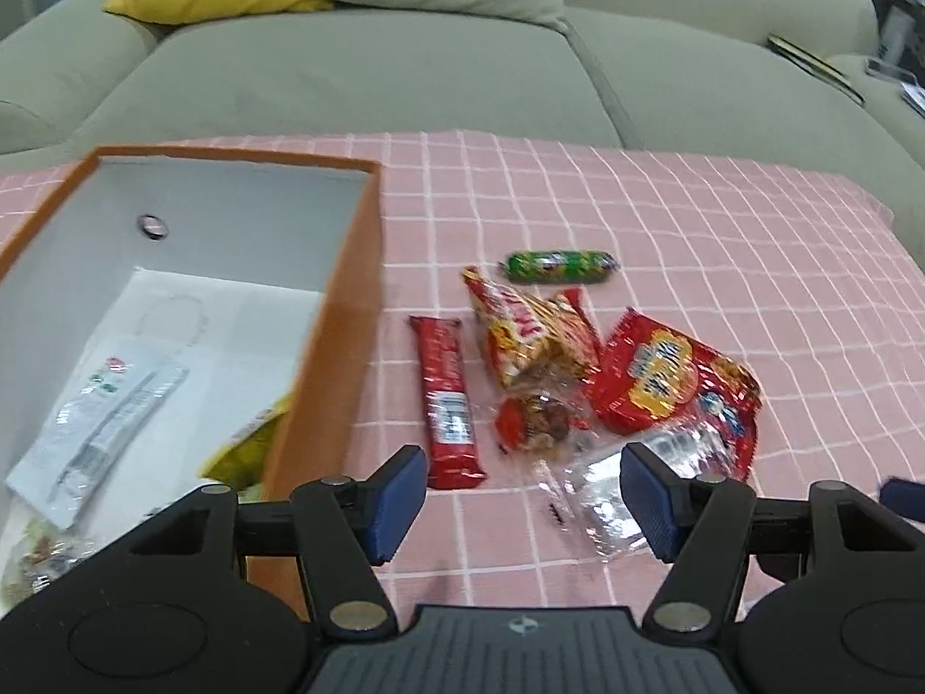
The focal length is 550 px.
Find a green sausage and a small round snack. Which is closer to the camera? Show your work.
Green sausage: pixel (560, 265), depth ≈ 40.4 cm
Small round snack: pixel (538, 423), depth ≈ 30.1 cm
Comparison: 30.1 < 40.4
Closer: small round snack
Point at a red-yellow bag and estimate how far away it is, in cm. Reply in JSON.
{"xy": [530, 330], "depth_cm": 31.6}
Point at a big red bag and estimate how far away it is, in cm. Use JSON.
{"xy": [674, 386], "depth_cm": 33.3}
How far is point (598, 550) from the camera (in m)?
0.279
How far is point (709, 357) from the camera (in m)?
0.353
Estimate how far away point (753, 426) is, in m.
0.337
